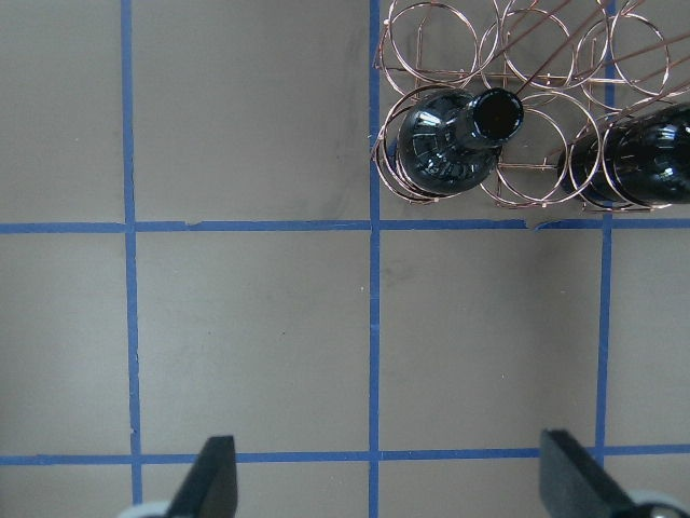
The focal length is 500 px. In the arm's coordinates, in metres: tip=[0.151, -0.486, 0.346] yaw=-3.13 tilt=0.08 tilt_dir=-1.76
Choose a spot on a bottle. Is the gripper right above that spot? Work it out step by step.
Bottle: pixel (454, 134)
Spot straight below the gripper: (355, 312)
Offset right in the image ≈ 0.054 m
Offset up in the image ≈ 0.129 m
Image right, in the arm's axes = (cos(yaw), sin(yaw)) = (cos(-3.13), sin(-3.13)) = (-1.000, -0.012)
Image up, in the arm's axes = (-sin(yaw), cos(yaw)) = (0.012, -1.000)
Move = offset right × image right + offset up × image up = 0.054 × (-1.000, -0.012) + 0.129 × (0.012, -1.000) = (-0.052, -0.130) m
New position = tip + move = (0.151, -0.486) + (-0.052, -0.130) = (0.099, -0.616) m
Distance to move = √((-0.052)² + (-0.130)²) = 0.140 m
Lined up (within 0.02 m)? 0.140 ≥ 0.02, so no
